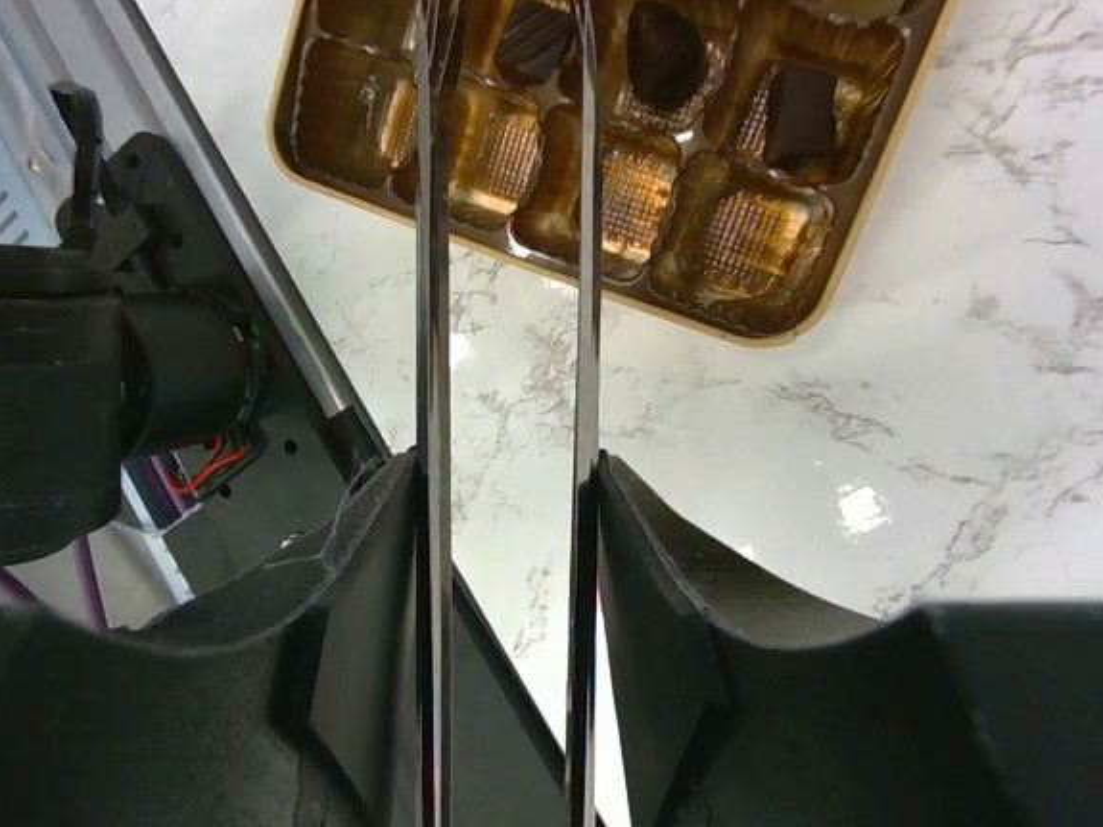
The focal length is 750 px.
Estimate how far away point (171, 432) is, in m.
0.272
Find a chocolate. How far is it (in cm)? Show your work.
Pixel: (666, 54)
Edges: (666, 6), (666, 110)
Apparent size = 110 - 6 = 104 px
Actual size ≈ 2.9 cm
Depth = focal length * actual size / apparent size = 750 * 2.9 / 104 = 20.9 cm
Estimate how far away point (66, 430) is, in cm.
20.3
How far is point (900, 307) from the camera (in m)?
0.238
